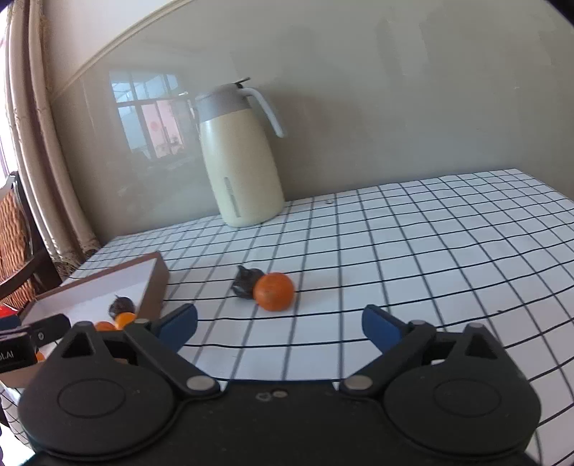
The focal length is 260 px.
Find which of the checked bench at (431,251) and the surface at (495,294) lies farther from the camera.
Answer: Looks like the checked bench at (431,251).
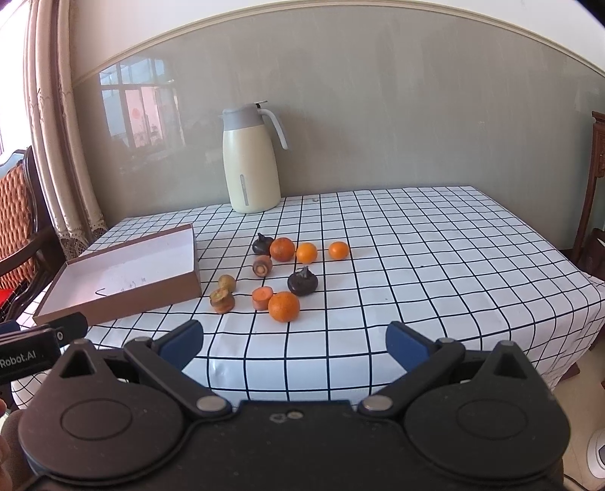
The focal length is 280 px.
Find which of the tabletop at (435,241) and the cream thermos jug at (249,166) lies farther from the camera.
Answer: Looks like the cream thermos jug.
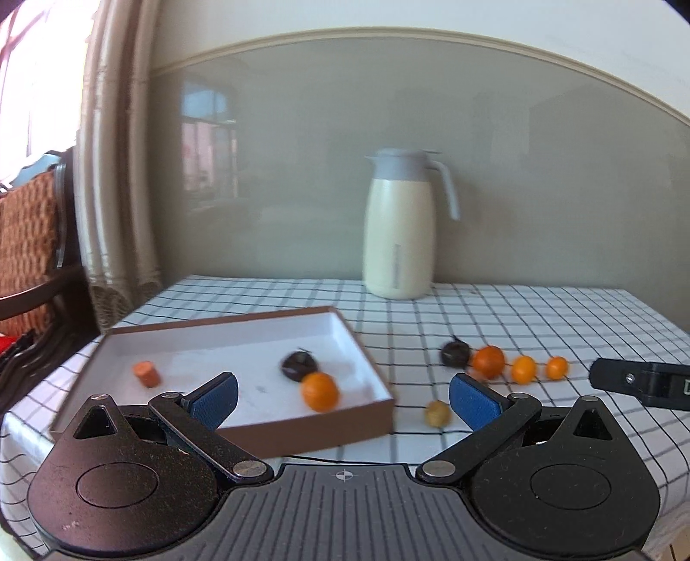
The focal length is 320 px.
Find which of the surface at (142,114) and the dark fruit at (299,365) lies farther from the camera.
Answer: Looks like the surface at (142,114).
